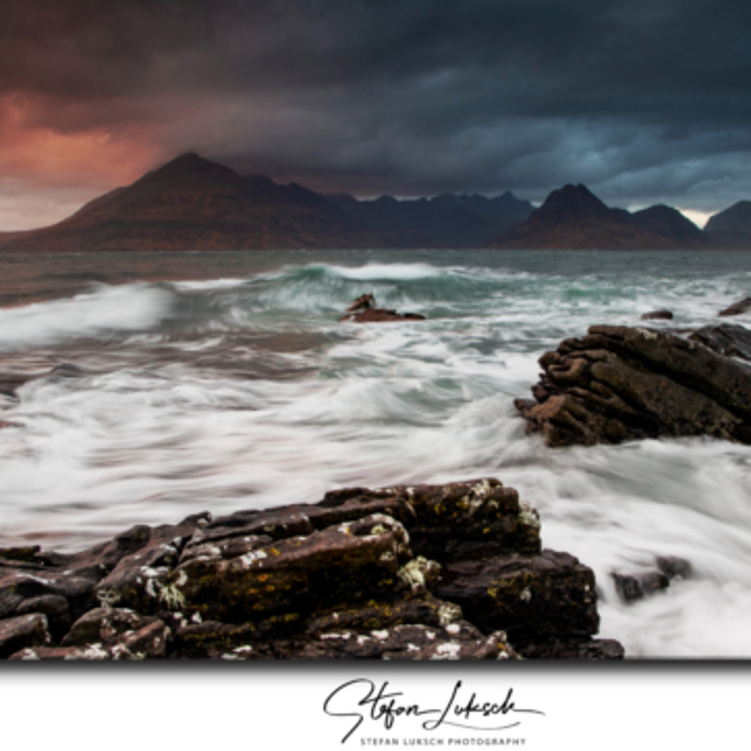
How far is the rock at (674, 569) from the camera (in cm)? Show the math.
Opposite edges: (656, 567), (692, 567)
Physical size ≈ 22.6 cm
Size in the image = 692 − 656 = 36 px
Focal length ≈ 510 px
Distance from the camera = focal length × physical size ÷ size in the image = 510 × 22.6 ÷ 36 = 320.2 cm
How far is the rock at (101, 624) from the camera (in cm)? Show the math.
Opposite edges: (70, 628), (153, 619)
Physical size ≈ 37.3 cm
Size in the image = √((153 − 70)² + (628 − 619)²) = 83 px
Distance from the camera = focal length × physical size ÷ size in the image = 510 × 37.3 ÷ 83 = 229.2 cm
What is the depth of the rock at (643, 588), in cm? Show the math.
Opposite edges: (613, 583), (670, 583)
Physical size ≈ 33.0 cm
Size in the image = 670 − 613 = 57 px
Distance from the camera = focal length × physical size ÷ size in the image = 510 × 33.0 ÷ 57 = 295.3 cm
